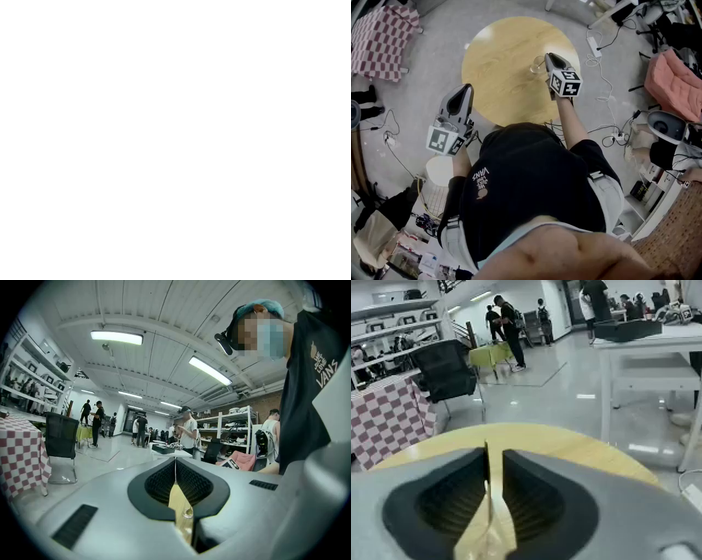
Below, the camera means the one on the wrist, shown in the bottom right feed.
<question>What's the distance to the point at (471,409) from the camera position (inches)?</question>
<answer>Approximately 91.6 in</answer>
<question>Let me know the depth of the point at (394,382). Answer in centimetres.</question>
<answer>Approximately 114.0 cm</answer>
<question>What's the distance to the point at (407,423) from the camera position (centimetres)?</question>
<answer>Approximately 129.6 cm</answer>
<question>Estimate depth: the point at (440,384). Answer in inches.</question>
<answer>Approximately 62.7 in</answer>
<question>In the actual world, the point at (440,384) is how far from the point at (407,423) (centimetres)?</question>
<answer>Approximately 55.0 cm</answer>
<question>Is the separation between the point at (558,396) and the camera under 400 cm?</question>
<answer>Yes</answer>
